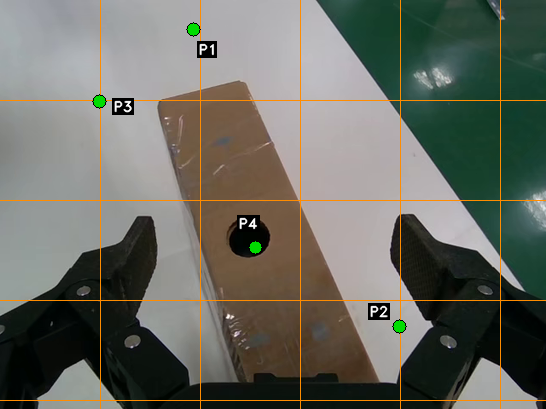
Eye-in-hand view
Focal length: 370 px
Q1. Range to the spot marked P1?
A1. roughly 0.536 m

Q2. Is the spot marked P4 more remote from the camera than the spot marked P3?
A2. no

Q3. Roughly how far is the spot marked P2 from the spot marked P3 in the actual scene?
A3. roughly 0.454 m

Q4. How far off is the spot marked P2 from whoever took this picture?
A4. roughly 0.389 m

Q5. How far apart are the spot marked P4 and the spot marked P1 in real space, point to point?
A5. roughly 0.469 m

